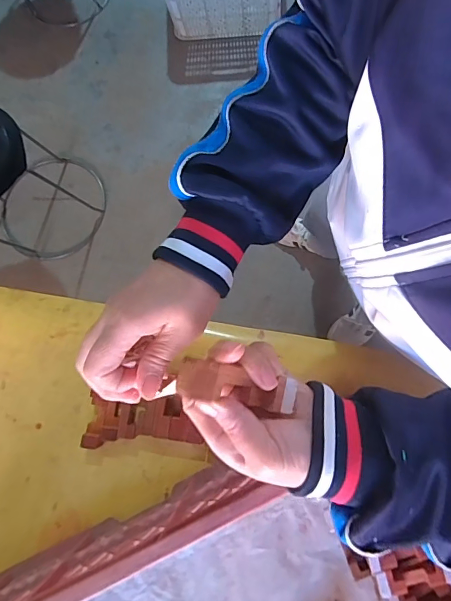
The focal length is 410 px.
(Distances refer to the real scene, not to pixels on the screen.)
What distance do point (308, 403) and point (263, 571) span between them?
35.2 centimetres

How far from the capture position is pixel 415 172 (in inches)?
8.56

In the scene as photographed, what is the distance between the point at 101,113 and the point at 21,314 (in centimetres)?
99.8

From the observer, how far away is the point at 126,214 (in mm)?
1331

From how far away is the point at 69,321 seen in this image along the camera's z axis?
632 mm

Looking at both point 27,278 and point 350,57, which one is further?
point 27,278

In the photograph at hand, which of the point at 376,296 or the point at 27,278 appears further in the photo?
the point at 27,278

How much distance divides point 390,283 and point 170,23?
146.8 centimetres

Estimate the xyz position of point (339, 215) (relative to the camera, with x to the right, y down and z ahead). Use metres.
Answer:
(0.126, -0.097, 0.423)

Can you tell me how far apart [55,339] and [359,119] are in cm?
53.1

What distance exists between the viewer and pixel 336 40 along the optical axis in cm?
24.8

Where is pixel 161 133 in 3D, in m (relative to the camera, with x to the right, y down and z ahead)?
(-0.216, -0.593, 1.347)

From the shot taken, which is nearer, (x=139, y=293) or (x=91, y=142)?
(x=139, y=293)

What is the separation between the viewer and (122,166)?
1350 millimetres

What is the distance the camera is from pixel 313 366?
58.3 cm

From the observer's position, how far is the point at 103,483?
0.61 metres

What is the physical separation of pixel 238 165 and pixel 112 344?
145 mm

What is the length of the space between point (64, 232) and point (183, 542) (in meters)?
1.16

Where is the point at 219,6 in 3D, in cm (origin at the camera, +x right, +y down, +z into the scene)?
(-2.3, -101.5, 122.2)

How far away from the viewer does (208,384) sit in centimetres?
26.3

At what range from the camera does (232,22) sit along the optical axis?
1.29 metres
